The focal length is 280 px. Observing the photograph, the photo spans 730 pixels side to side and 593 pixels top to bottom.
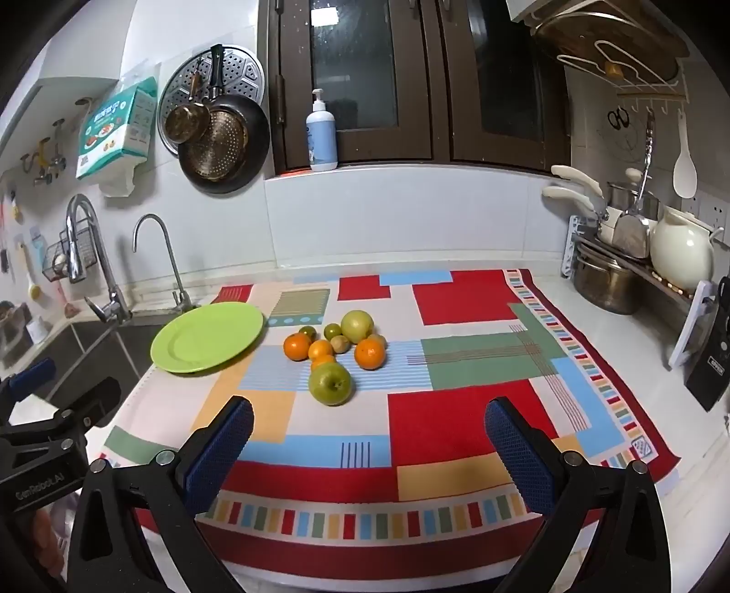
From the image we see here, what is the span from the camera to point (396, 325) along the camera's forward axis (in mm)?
463

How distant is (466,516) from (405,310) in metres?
0.365

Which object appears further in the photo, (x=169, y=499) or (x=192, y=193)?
(x=192, y=193)

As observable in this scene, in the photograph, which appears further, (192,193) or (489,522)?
(192,193)

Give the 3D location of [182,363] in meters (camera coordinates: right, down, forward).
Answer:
(-0.295, 0.079, 0.369)

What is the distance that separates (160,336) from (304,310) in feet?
0.959

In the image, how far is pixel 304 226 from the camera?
22.85 inches

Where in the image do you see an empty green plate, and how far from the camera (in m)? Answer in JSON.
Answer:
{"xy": [208, 336], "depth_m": 0.448}

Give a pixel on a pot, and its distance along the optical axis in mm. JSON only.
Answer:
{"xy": [607, 283], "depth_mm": 436}

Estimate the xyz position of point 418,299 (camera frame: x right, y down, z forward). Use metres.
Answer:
(0.094, -0.029, 0.536)

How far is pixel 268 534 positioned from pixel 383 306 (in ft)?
1.360

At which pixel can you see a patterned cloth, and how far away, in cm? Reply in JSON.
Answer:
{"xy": [465, 292], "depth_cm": 54.1}

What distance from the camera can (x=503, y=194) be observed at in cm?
53.8

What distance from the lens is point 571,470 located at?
0.055 meters

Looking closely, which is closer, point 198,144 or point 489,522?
point 489,522

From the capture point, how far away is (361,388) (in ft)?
1.110

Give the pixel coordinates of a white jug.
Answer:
(682, 251)

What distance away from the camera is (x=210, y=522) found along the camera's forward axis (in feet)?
0.577

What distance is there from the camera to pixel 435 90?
47.7 centimetres

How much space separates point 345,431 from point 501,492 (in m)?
0.173

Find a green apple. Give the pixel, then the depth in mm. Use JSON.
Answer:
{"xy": [330, 383], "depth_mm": 299}

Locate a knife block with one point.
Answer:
(711, 360)

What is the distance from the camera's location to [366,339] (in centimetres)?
37.2
